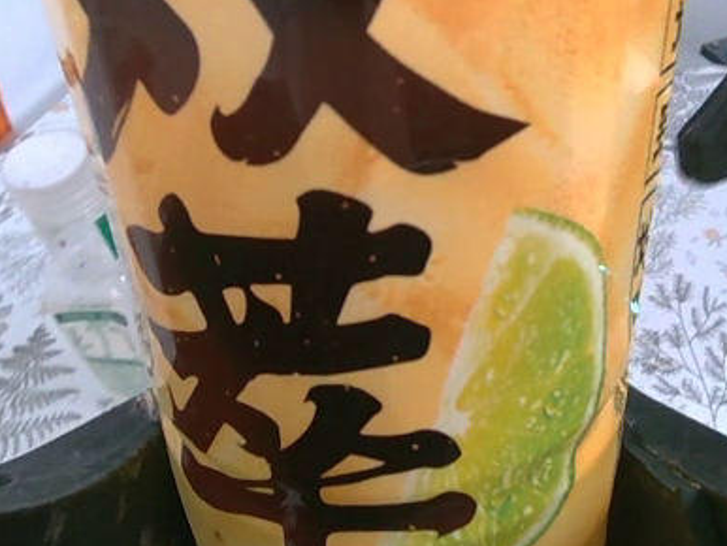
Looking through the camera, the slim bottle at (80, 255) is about 351 millimetres away.
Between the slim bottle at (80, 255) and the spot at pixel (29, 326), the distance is 215 millimetres.
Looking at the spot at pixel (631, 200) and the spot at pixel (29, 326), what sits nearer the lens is the spot at pixel (631, 200).
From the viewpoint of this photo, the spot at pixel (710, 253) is 512 millimetres away.
